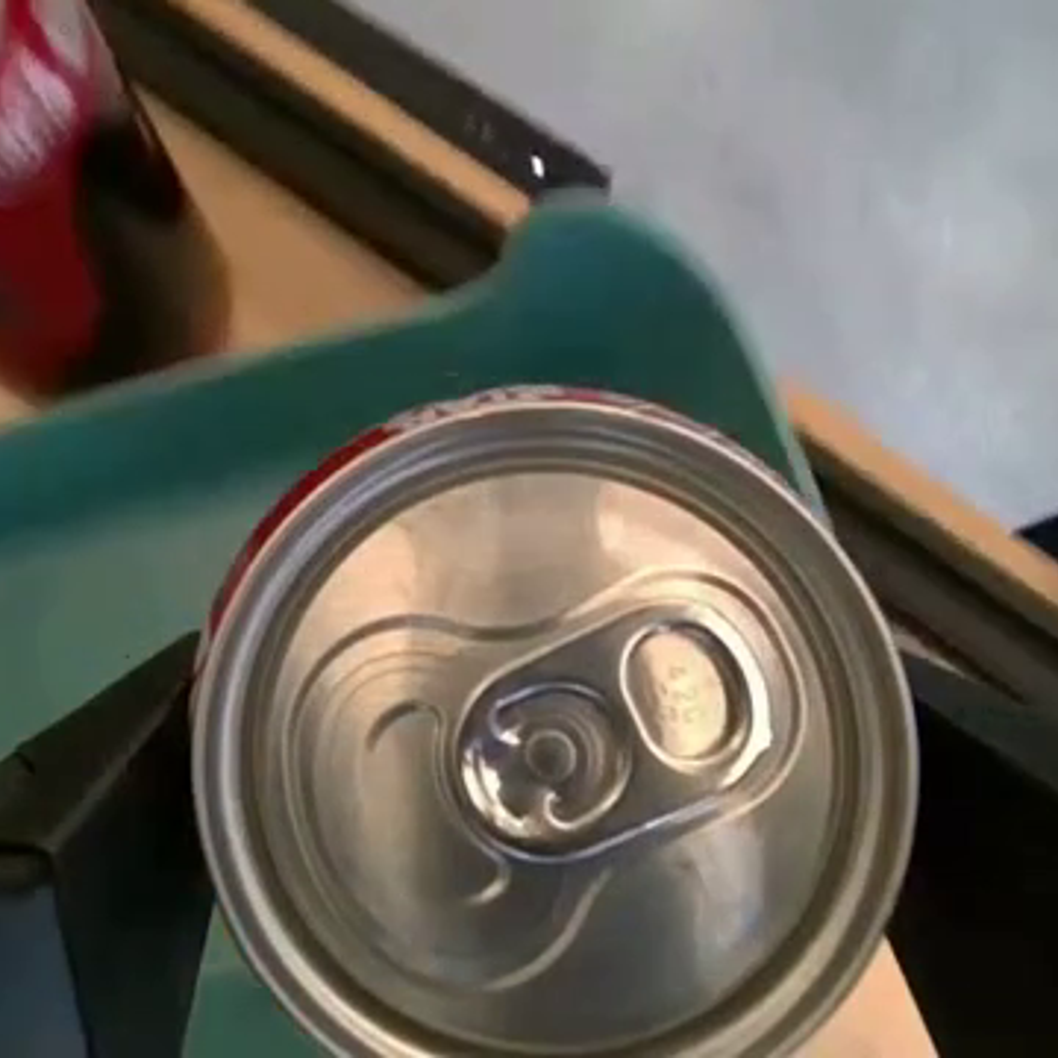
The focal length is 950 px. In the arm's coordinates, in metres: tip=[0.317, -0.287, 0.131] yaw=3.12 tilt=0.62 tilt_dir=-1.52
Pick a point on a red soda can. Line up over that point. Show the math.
Red soda can: at (545, 733)
Where the gripper would land: (549, 693)
Gap right in the picture ≈ -0.002 m
Gap up in the picture ≈ -0.006 m
Picture right, in the arm's axes = (cos(yaw), sin(yaw)) = (cos(3.12), sin(3.12)) = (-1.000, 0.022)
Picture up, in the arm's axes = (-sin(yaw), cos(yaw)) = (-0.022, -1.000)
Move = gap right × picture right + gap up × picture up = -0.002 × (-1.000, 0.022) + (-0.006) × (-0.022, -1.000) = (0.002, 0.006) m
Goal = tip + move = (0.317, -0.287) + (0.002, 0.006) = (0.319, -0.281) m
Distance to move = √(0.002² + 0.006²) = 0.006 m
Lined up to begin with (within 0.02 m)? 0.006 < 0.02, so yes
